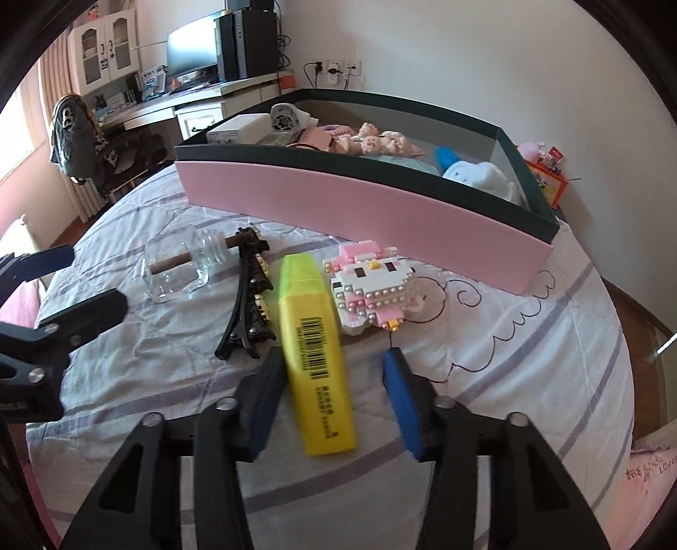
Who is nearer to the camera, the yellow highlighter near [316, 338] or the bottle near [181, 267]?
yellow highlighter

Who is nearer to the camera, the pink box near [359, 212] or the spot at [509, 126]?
pink box near [359, 212]

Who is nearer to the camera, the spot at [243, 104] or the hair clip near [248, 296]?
hair clip near [248, 296]

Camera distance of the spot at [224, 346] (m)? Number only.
0.11

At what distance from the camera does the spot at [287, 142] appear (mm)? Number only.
199

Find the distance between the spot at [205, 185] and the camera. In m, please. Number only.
0.18

